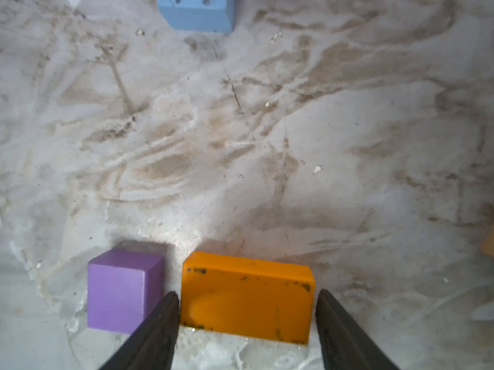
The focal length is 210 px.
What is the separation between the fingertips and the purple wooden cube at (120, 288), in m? 0.057 m
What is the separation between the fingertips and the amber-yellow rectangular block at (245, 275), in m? 0.015 m
